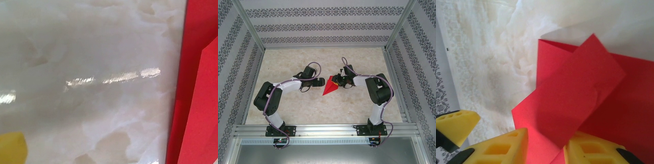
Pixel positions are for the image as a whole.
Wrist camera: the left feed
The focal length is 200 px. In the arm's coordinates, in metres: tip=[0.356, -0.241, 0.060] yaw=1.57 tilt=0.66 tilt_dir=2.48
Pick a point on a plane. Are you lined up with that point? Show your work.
Plane: at (213, 94)
Where the gripper would land, going straight down: (95, 124)
Error right in the image ~ 0.097 m
Error up in the image ~ 0.018 m
Image right, in the arm's axes = (cos(yaw), sin(yaw)) = (cos(1.57), sin(1.57)) = (0.001, 1.000)
Image up, in the arm's axes = (-sin(yaw), cos(yaw)) = (-1.000, 0.001)
Move = error right * image right + error up * image up = 0.097 * (0.001, 1.000) + 0.018 * (-1.000, 0.001) = (-0.018, 0.097) m
Goal = tip + move = (0.356, -0.241) + (-0.018, 0.097) = (0.338, -0.144) m
Length of the move = sqrt((-0.018)**2 + 0.097**2) = 0.099 m
Lined up (within 0.02 m)? 0.099 >= 0.02, so no
